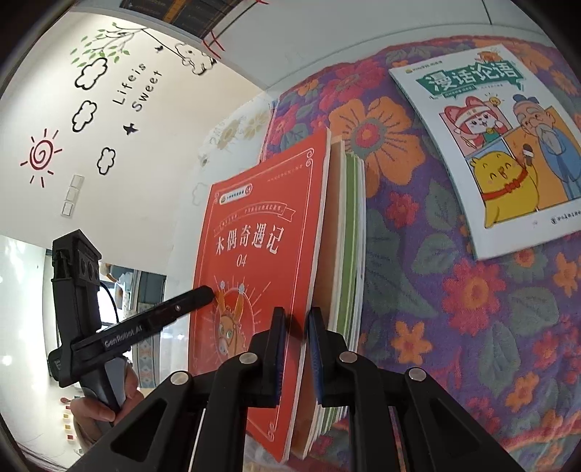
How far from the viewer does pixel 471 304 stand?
0.11 m

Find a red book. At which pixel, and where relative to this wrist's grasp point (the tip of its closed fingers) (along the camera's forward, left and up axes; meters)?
(254, 236), offset (0.035, 0.030, 0.052)

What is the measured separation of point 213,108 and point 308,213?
72.27 inches

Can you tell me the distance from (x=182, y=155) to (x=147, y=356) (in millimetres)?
1446

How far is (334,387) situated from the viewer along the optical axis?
65 mm

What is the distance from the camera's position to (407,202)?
0.502ft

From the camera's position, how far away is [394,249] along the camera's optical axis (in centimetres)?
15.5

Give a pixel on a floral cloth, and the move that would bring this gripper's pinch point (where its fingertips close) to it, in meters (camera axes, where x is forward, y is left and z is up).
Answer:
(472,309), offset (-0.021, -0.115, 0.003)

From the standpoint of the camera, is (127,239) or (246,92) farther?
(246,92)

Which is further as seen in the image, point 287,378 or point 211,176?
point 211,176

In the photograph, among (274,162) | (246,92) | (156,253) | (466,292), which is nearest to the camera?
(466,292)

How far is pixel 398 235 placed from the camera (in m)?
0.15

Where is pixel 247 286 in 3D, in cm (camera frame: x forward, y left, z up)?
(15.9, 3.3, -2.1)

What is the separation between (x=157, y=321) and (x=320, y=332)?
0.13m

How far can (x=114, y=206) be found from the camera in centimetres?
99.5

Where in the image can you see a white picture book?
[490, 145]

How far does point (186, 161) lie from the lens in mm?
1299

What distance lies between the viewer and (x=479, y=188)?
0.11 meters

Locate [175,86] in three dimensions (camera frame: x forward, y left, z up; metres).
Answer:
(1.131, 0.877, 1.280)

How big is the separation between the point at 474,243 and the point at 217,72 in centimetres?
216.3
